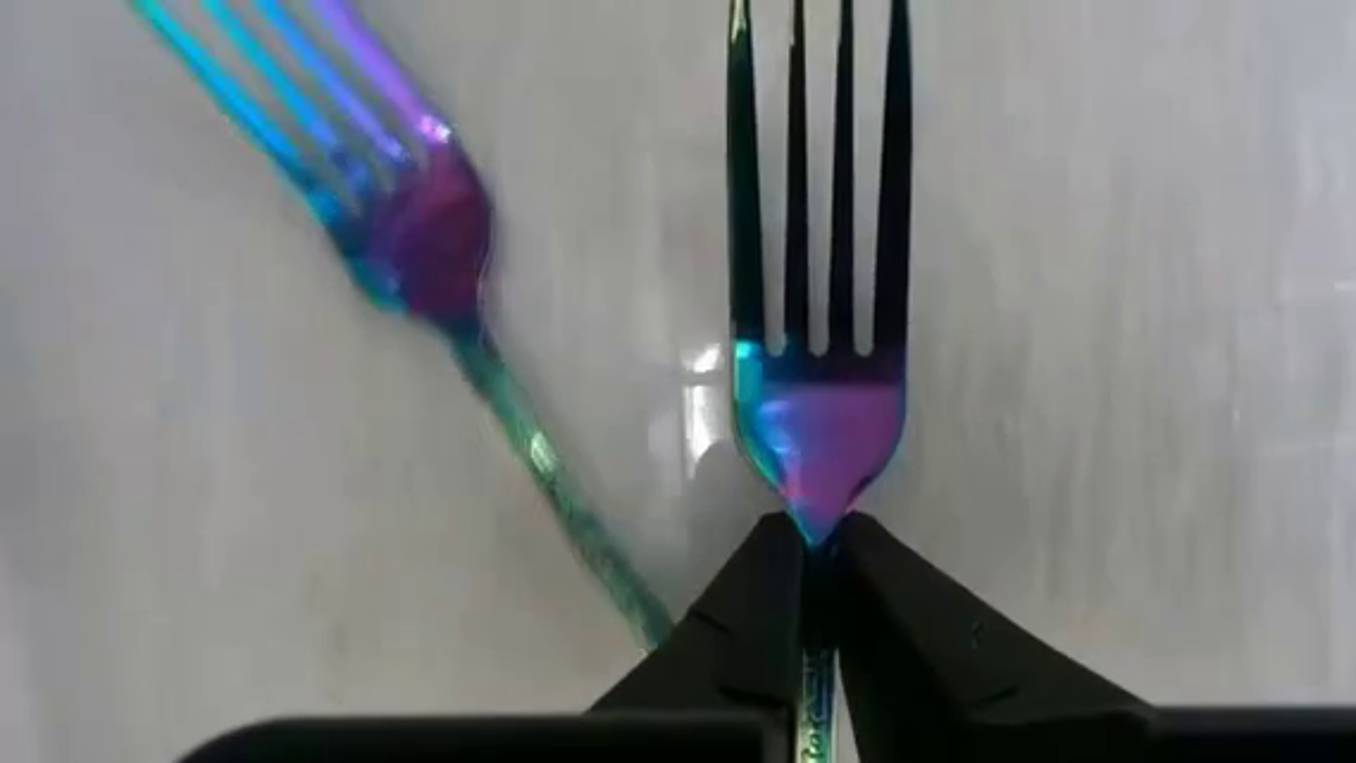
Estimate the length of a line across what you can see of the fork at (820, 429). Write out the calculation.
True size ≈ 2.2 cm
Opposite edges: (737, 429), (902, 429)
Size in the image = 902 - 737 = 165 px
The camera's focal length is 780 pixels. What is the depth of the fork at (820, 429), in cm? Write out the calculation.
Distance from the camera = focal length · true size / size in the image = 780 · 2.2 / 165 = 10.4 cm
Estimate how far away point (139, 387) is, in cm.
12.4
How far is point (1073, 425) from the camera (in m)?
0.112
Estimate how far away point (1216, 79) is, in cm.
10.8
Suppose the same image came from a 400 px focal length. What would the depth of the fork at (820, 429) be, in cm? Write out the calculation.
Distance from the camera = focal length · true size / size in the image = 400 · 2.2 / 165 = 5.3 cm
